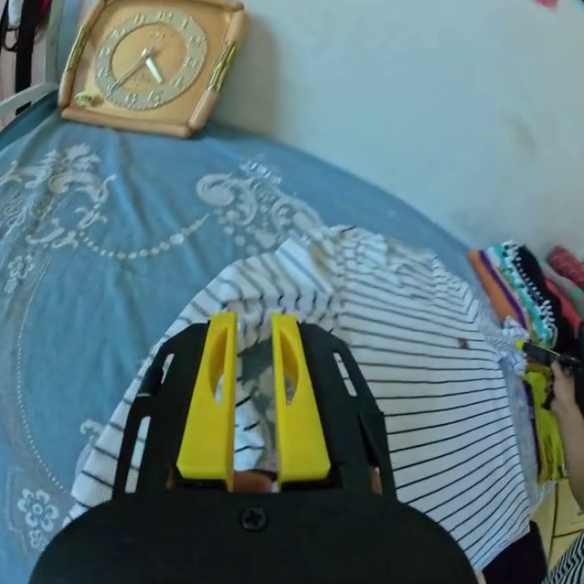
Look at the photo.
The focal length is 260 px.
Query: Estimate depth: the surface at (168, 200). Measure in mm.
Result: About 474mm from the camera.
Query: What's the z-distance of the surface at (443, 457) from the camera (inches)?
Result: Roughly 16.2in.
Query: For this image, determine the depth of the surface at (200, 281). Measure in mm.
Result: That's 397mm.
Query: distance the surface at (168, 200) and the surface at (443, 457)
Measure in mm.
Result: Estimated: 772mm.
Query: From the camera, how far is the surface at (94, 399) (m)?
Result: Its depth is about 0.228m.
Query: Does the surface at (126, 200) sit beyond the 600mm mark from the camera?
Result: no
